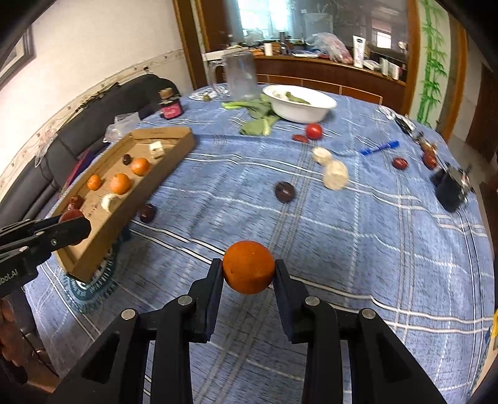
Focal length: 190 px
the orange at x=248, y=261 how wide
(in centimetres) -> About 2.9 cm.
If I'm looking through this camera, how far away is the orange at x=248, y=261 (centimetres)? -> The depth is 10.2 cm.
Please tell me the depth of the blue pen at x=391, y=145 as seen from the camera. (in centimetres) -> 27.7 cm or so.
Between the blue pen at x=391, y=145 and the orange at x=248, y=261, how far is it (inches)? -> I get 14.6 in.
